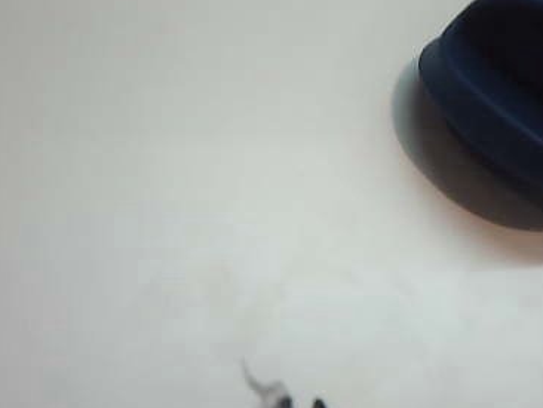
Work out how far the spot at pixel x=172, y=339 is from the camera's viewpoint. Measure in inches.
It's 7.9 in away.
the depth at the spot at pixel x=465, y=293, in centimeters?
It's roughly 22.4 cm from the lens.
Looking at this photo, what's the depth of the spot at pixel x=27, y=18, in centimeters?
About 28.2 cm.
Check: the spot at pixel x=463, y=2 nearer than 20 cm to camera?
No
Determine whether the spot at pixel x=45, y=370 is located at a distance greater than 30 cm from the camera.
No
